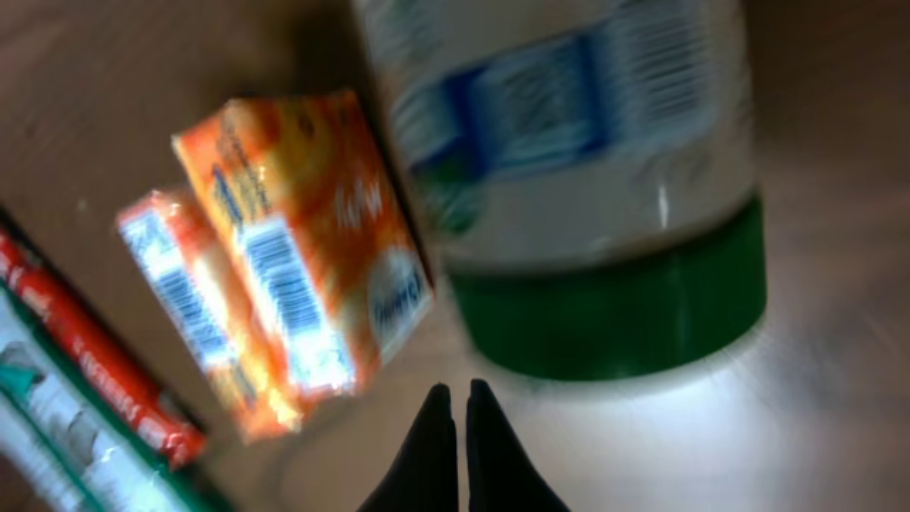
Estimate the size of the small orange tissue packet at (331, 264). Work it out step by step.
True span ≈ 7.1 cm
Opposite edges: (253, 99), (380, 365)
Span in the image = √((380 − 253)² + (365 − 99)²) = 295 px
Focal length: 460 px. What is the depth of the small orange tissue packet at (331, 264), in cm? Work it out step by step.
Distance = focal length × true span / span in the image = 460 × 7.1 / 295 = 11.1 cm
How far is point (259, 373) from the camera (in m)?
0.128
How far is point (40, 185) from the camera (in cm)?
20.4
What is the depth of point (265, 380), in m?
0.128
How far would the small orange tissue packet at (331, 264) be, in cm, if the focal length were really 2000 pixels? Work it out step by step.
Distance = focal length × true span / span in the image = 2000 × 7.1 / 295 = 48.1 cm
